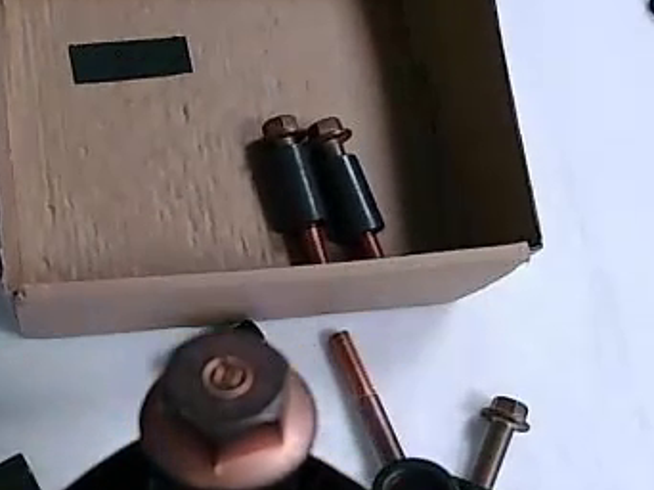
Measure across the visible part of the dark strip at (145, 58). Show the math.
Physical size ≈ 4.9 cm
Opposite edges: (72, 65), (188, 55)
Size in pixels = sqrt((188 - 72)^2 + (65 - 55)^2) = 116 px
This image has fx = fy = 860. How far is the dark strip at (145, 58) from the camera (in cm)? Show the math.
Distance from the camera = focal length * physical size / size in pixels = 860 * 4.9 / 116 = 36.3 cm
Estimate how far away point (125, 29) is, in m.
0.367
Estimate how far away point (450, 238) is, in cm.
37.0
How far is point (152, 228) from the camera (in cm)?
34.8
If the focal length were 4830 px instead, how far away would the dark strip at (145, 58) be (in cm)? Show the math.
Distance from the camera = focal length * physical size / size in pixels = 4830 * 4.9 / 116 = 204.0 cm
